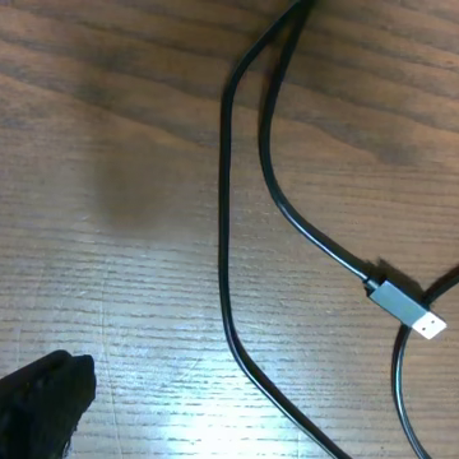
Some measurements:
Euclidean distance to the silver USB plug from fingertips (inches) = 5
